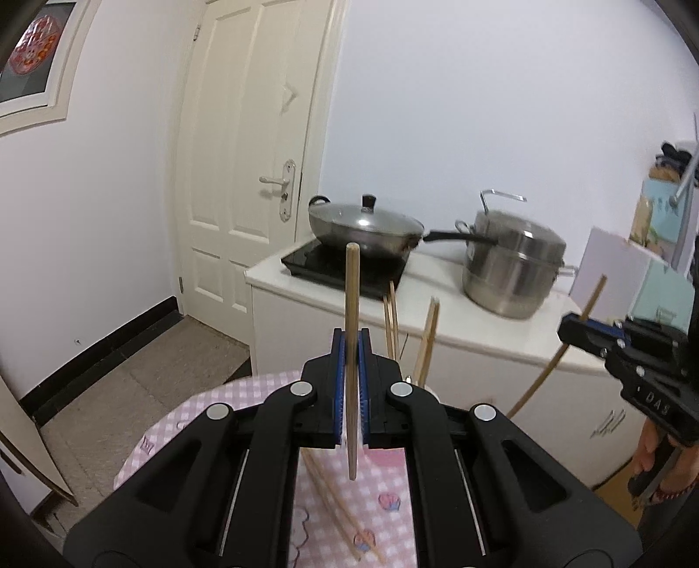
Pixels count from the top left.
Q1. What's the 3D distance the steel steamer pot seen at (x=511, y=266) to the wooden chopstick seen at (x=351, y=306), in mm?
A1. 580 mm

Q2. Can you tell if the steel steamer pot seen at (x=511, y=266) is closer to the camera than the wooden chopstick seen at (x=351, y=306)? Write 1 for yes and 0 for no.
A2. 0

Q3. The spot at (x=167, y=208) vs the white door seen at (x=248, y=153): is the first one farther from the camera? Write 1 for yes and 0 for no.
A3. 1

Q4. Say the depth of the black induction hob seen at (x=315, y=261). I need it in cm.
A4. 64.8 cm

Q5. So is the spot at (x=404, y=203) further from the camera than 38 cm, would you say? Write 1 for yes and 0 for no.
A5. 1

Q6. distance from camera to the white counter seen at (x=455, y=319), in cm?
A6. 57.7 cm

